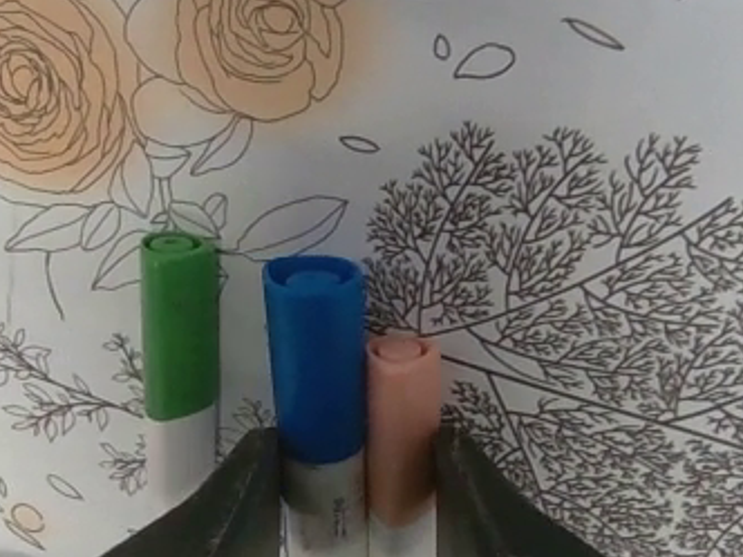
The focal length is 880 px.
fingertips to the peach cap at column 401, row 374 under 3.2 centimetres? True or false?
true
